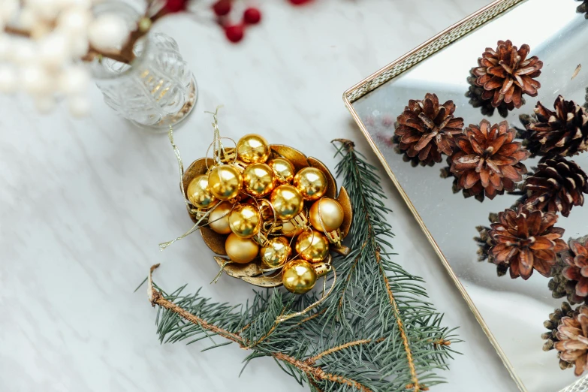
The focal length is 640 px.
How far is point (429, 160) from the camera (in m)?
0.457
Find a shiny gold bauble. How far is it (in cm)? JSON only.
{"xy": [326, 215], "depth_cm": 43.1}
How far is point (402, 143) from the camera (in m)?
0.452
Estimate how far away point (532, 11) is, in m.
0.464
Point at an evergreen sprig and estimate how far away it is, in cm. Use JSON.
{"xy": [345, 323], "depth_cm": 44.2}
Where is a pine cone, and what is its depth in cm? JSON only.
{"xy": [526, 242], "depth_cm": 43.1}
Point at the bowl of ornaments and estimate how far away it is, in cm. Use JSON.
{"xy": [268, 213], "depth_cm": 44.3}
